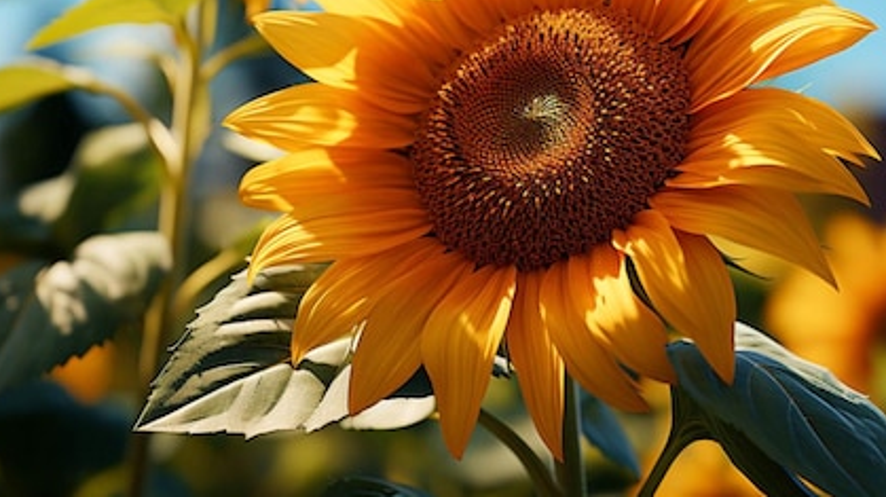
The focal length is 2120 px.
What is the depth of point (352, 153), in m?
0.686
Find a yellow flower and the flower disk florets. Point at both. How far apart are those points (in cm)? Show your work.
Yellow flower: at (546, 130), depth: about 69.8 cm
Flower disk florets: at (550, 138), depth: about 69.7 cm
Offset in the image plane: about 0.3 cm
Depth offset = 69.8 - 69.7 = 0.1 cm
Straight-line distance = sqrt(offset in the image plane^2 + depth offset^2) = sqrt(0.3^2 + 0.1^2) = 0.3 cm
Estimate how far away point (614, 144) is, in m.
0.671
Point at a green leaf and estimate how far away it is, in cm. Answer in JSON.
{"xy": [263, 371], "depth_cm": 64.9}
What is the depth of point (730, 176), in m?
0.625
